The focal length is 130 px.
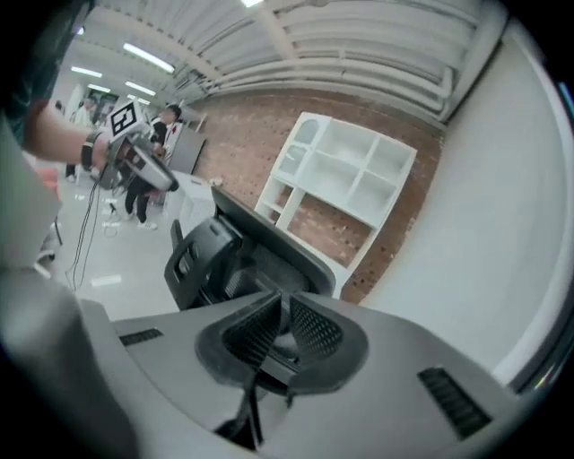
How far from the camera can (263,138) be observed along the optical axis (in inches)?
62.40

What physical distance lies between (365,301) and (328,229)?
761 mm

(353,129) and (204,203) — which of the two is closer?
(353,129)

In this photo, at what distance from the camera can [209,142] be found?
7.026ft

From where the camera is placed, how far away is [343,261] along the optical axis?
1.204m

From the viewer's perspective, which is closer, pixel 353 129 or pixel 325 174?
pixel 353 129

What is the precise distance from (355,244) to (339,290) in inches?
18.66

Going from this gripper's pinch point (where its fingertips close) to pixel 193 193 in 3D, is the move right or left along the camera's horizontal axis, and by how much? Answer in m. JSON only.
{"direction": "left", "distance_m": 1.064}

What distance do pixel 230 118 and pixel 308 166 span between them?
2.005 metres

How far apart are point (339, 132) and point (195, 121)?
3583mm

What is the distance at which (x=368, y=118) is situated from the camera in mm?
1037

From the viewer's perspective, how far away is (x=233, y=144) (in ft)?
6.009

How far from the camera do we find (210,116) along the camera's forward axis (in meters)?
2.199

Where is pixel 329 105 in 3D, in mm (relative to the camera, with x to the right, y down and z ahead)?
(476, -1377, 1197)

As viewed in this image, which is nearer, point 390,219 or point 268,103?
point 390,219

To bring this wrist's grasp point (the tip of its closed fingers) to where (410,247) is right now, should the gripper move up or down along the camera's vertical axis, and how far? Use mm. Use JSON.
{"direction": "down", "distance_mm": 113}

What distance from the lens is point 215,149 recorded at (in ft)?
6.690

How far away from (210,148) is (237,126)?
71.5cm

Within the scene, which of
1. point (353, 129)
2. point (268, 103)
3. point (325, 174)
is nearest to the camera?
point (353, 129)

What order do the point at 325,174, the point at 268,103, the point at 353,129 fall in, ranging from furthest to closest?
the point at 268,103 → the point at 325,174 → the point at 353,129

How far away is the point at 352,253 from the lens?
1171 millimetres

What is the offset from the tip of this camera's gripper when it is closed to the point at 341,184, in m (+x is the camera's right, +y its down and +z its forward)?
(0.471, -0.416, 0.993)

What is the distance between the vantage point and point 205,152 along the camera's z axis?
2.173 meters

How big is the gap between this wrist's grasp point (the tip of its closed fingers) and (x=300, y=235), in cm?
129.0

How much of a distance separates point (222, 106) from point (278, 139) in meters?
1.887

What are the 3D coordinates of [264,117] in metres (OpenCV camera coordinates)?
(-0.332, -1.519, 1.584)

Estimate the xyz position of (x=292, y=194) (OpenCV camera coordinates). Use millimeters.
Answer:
(42, -255, 1092)
